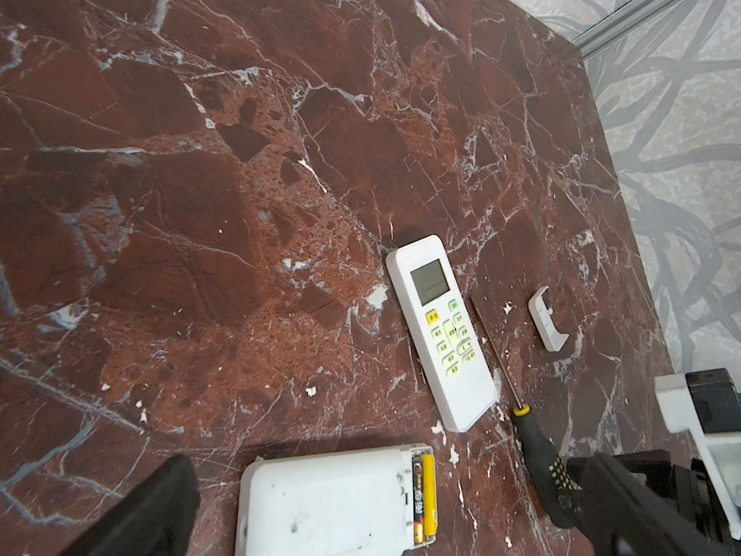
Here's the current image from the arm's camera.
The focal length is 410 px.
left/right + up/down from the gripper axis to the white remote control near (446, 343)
Right by 4.4cm / down by 10.3cm.

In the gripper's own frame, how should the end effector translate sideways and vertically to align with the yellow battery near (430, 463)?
Right by 2.9cm / down by 15.0cm.

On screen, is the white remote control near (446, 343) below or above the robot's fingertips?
Above.

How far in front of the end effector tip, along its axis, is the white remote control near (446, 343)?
17.3cm.

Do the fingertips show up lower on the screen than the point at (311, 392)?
Yes.

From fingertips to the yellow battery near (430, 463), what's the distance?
19.3cm.

